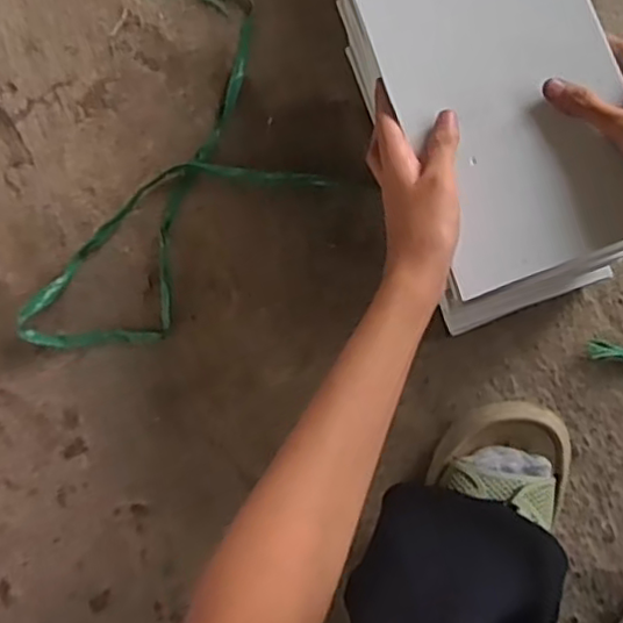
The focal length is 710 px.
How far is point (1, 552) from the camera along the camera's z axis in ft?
2.145

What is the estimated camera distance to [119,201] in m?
0.657

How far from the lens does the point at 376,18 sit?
1.419ft

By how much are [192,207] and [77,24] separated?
210 millimetres

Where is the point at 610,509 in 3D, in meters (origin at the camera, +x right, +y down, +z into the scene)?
(0.252, 0.164, 0.597)

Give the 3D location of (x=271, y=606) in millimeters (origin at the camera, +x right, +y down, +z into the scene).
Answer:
(-15, 129, 347)

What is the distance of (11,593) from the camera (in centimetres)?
65.2

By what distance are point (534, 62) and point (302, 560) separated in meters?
0.304

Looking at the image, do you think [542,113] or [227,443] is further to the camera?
[227,443]

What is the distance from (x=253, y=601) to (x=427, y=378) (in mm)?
302

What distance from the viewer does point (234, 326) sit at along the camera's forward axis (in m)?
0.642

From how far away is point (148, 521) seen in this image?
2.111 ft

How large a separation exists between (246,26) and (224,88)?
0.065 meters

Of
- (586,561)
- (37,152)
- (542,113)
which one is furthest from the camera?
(37,152)

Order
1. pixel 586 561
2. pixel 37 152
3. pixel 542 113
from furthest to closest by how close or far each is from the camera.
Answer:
pixel 37 152, pixel 586 561, pixel 542 113

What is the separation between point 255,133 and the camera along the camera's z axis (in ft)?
2.104

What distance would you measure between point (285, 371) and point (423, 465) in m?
0.142

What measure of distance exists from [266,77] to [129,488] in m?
0.374

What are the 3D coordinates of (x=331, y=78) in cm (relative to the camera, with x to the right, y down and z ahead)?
(1.8, -21.6, 63.5)

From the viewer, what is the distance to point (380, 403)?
1.280 ft

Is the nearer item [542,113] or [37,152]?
[542,113]

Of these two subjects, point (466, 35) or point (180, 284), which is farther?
point (180, 284)

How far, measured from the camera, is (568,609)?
1.967ft
